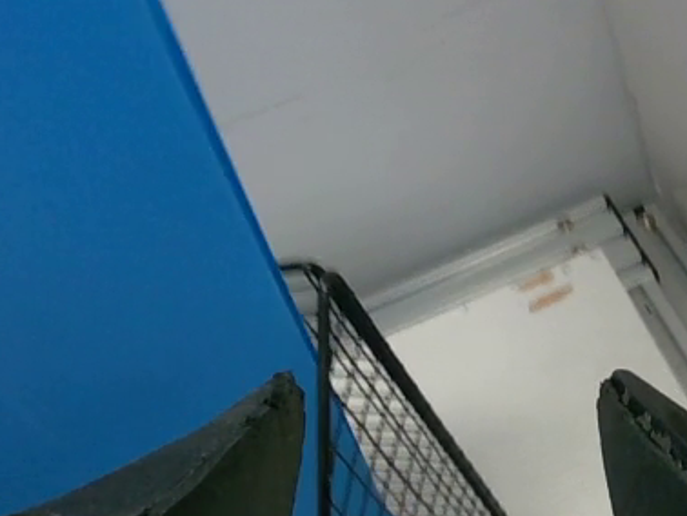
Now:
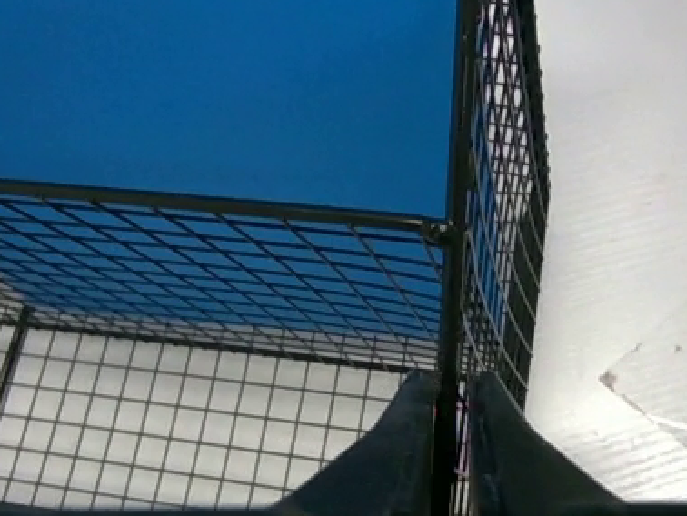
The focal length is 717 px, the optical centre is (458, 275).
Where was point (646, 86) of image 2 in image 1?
hidden
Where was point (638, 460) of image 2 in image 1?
out of view
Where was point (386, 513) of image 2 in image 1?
on the gripper
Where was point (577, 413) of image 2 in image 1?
out of view
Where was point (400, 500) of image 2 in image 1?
on the gripper
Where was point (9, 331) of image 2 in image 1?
out of view
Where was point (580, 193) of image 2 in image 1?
out of view
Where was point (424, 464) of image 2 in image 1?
on the gripper
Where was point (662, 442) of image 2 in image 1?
out of view
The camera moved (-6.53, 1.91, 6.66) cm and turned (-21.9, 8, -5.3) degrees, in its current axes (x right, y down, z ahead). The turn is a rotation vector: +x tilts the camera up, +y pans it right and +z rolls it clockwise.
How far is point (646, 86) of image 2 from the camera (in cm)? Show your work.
Match in image 1: hidden, so can't triangulate
Depth ~ 34.1 cm
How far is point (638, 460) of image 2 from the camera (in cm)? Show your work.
Match in image 1: out of view, so can't triangulate
Depth ~ 28.6 cm
